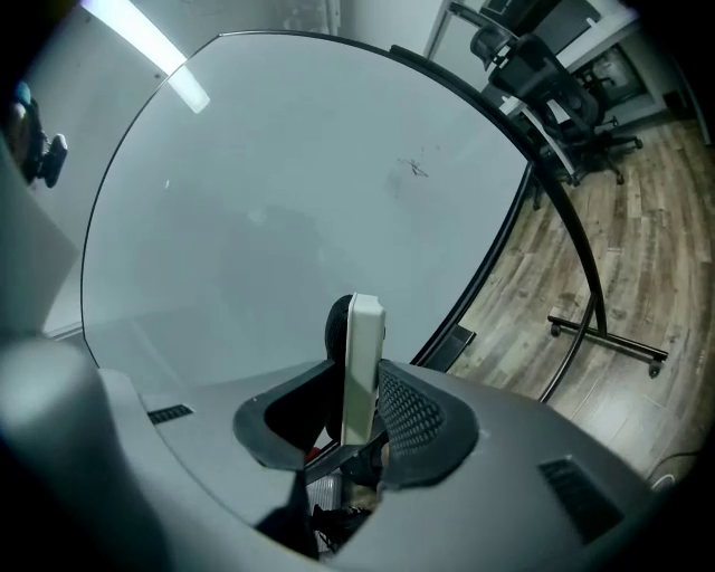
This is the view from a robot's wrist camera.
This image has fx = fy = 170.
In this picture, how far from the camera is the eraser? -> 9.6 centimeters.
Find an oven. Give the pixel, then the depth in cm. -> Not in view.
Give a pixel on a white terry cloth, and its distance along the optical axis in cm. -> Can't see any white terry cloth.
